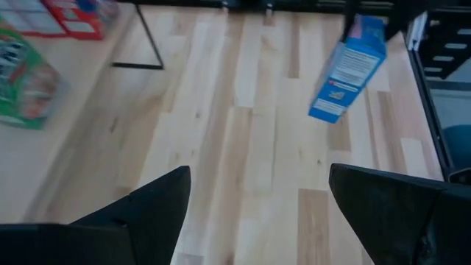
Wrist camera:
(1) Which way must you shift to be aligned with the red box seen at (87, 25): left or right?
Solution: left
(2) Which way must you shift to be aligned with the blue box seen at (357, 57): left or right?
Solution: right
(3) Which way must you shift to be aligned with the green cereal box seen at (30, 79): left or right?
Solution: left
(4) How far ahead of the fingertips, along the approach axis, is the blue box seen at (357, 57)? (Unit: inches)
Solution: 7.1 inches
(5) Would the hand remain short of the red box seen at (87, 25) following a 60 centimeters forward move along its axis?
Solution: no
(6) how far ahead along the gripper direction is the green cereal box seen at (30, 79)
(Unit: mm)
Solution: 157 millimeters
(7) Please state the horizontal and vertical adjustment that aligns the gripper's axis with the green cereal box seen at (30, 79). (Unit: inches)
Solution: left: 9.1 inches, up: 1.0 inches
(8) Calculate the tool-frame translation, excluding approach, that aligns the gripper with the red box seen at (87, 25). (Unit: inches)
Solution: left: 8.4 inches, up: 3.4 inches
